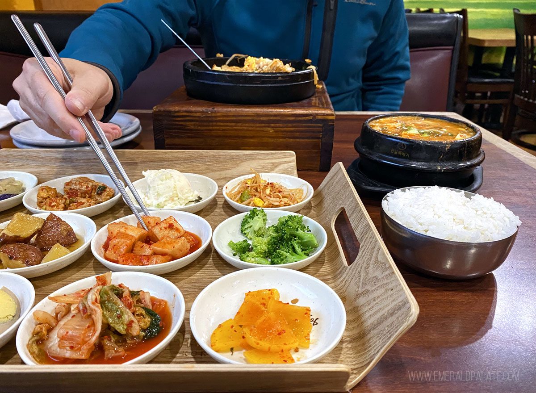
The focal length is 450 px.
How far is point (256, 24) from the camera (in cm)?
72.2
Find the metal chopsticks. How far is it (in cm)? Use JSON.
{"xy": [80, 119], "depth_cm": 42.9}
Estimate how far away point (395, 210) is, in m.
0.385
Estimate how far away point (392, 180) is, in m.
0.465
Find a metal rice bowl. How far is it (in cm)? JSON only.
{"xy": [443, 250], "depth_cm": 33.9}
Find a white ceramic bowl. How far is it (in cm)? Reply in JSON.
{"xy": [117, 278], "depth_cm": 35.8}
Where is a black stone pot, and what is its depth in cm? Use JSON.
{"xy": [418, 157], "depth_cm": 43.6}
